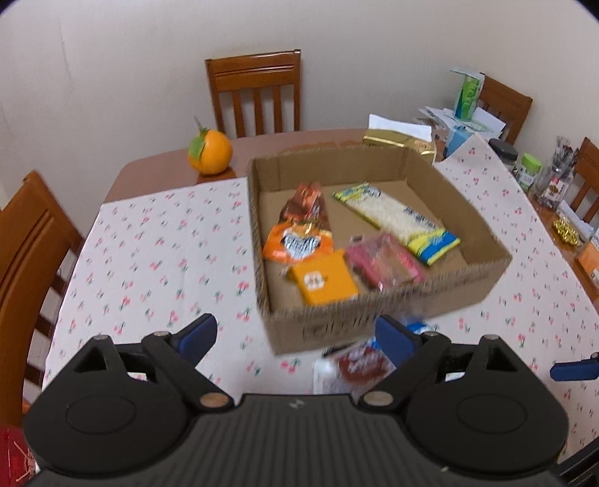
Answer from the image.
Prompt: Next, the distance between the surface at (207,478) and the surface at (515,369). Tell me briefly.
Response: About 9.2 cm, straight-line.

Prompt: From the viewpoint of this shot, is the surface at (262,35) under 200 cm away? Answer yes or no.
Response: yes

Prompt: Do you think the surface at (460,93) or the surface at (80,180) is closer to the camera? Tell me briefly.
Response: Should be the surface at (460,93).

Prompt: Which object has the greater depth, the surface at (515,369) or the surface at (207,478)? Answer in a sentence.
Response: The farther one is the surface at (515,369).

